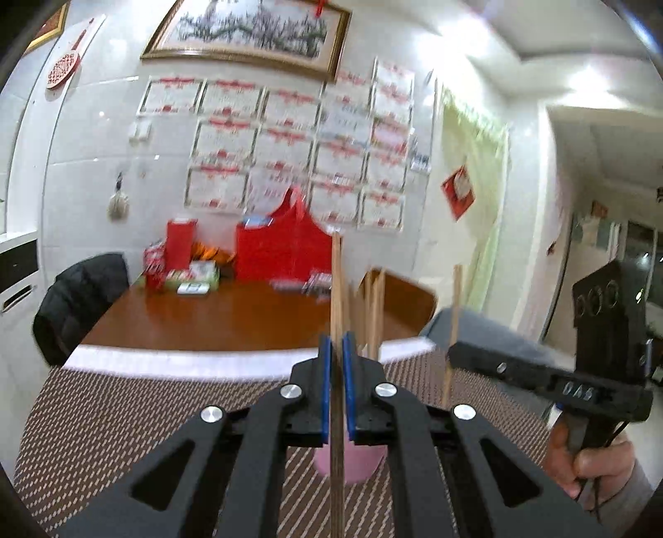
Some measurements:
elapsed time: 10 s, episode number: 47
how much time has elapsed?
10 seconds have elapsed.

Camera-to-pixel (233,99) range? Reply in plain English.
The depth is 83.9 centimetres.

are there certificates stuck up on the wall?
yes, there are rows of them on the wall.

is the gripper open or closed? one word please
closed

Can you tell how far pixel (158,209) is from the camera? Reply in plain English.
I'd say 84.9 centimetres.

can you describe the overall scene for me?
it's a home dining area with a wooden table, a red bag and some small items on it, and a brown patterned mat in front. the wall behind has rows of paper certificates and a framed picture. a black gripper is holding a thin wooden stick in the foreground, and a hand is holding another black device on the right.

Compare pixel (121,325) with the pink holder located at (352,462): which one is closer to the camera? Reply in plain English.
Going with the pink holder located at (352,462).

